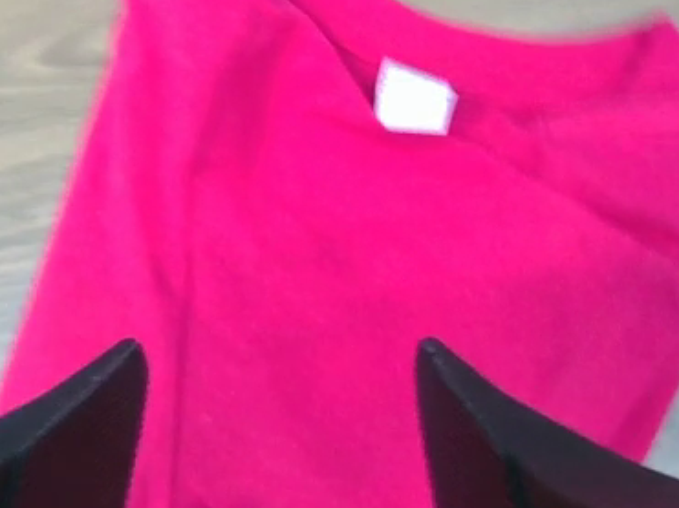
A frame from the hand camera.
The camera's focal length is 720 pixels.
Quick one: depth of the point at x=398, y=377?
about 26.9 centimeters

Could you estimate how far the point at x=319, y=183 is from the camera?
about 27.3 centimeters

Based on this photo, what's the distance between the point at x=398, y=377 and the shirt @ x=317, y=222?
about 6.6 centimeters

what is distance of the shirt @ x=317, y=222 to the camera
about 27.2 centimeters

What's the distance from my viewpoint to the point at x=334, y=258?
about 27.2 centimeters

